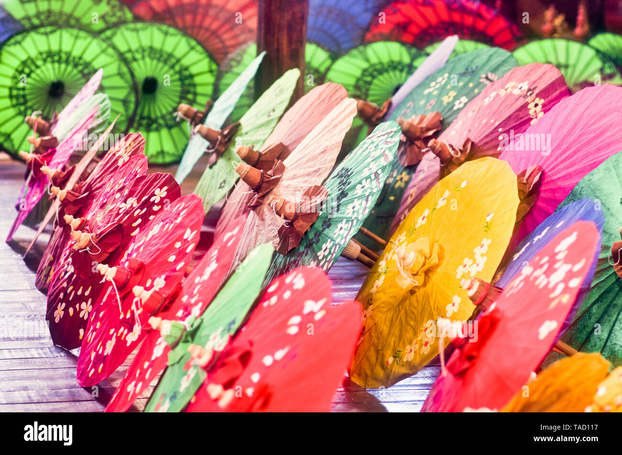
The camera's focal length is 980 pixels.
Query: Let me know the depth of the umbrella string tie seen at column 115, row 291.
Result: 1.66 m, roughly.
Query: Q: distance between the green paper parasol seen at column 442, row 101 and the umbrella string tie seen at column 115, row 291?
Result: Estimated: 0.91 m.
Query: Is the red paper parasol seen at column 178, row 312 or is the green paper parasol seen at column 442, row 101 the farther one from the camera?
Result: That's the green paper parasol.
